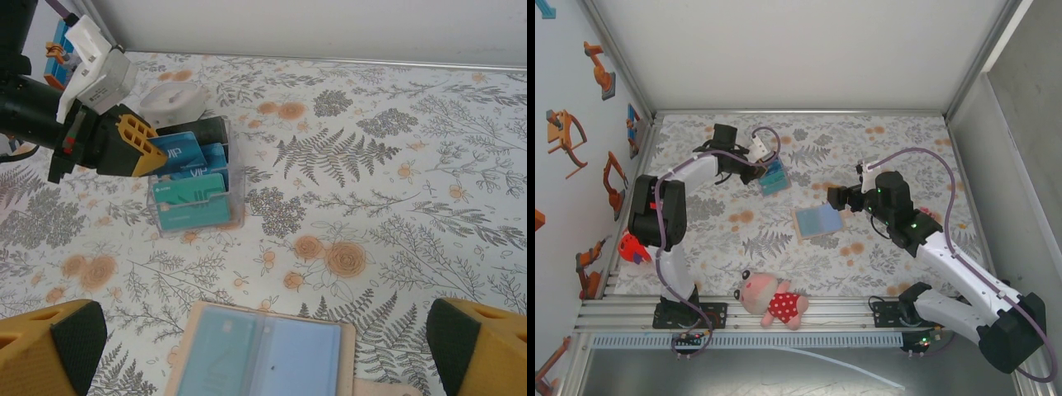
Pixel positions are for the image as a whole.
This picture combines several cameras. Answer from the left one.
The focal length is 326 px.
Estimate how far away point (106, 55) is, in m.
0.26
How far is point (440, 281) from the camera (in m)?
0.29
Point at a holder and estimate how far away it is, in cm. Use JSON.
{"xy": [330, 359], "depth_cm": 27.2}
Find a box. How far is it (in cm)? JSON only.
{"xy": [237, 185], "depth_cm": 40.4}
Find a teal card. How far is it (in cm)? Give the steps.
Position in the image: (218, 351)
Edge pixels: (191, 349), (249, 361)
Size in pixels = √((249 - 191)² + (361 - 349)²) = 59 px
Physical size ≈ 5.7 cm
Depth = focal length × physical size / size in pixels = 326 × 5.7 / 59 = 31.5 cm
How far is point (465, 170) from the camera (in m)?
0.36
